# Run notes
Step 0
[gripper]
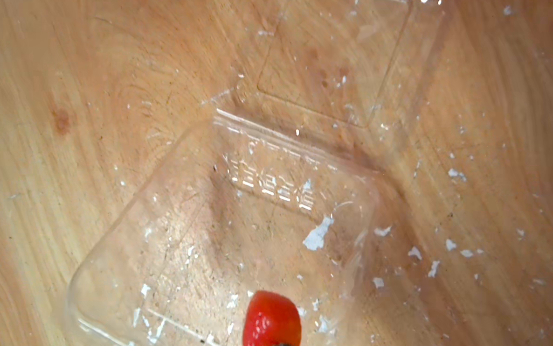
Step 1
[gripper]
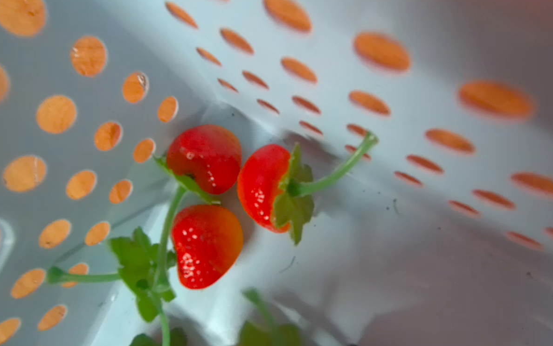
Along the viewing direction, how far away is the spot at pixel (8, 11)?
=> 6.2 cm
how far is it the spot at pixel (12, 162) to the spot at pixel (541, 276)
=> 14.4 cm
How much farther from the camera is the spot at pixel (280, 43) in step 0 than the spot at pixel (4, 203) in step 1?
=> 11.0 cm
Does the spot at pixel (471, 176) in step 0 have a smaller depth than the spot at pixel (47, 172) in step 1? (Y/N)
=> N
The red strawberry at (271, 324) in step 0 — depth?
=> 9.8 cm
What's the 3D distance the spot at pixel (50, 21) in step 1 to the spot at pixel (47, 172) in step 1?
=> 3.4 cm
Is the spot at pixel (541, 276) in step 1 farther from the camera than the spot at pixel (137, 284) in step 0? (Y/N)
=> N
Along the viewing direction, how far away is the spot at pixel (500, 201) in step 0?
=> 15.4 cm
